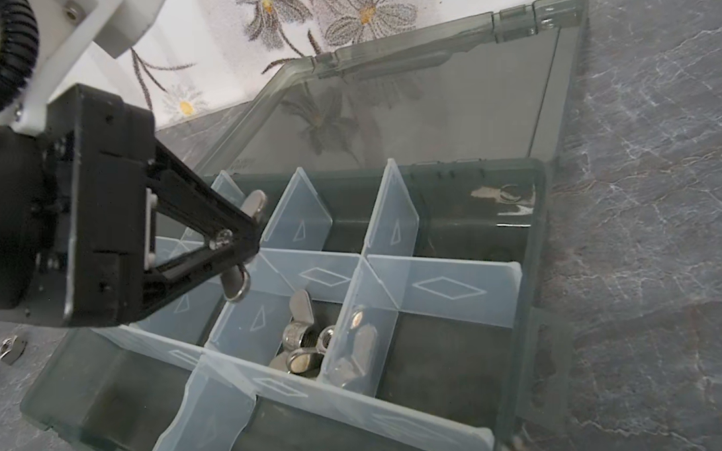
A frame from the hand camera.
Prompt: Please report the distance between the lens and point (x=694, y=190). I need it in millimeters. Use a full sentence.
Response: Point (x=694, y=190) has a depth from the camera of 246 millimeters.

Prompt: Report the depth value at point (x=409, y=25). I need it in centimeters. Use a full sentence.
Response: The distance from the camera to point (x=409, y=25) is 48 centimeters.

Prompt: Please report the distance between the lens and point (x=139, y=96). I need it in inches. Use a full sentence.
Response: Measured from the camera, point (x=139, y=96) is 24 inches away.

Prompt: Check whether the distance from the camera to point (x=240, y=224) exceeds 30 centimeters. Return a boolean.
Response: False

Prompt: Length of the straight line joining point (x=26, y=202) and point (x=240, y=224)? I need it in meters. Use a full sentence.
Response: Going straight from point (x=26, y=202) to point (x=240, y=224) covers 0.10 meters.

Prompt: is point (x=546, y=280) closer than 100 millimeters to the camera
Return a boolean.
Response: False

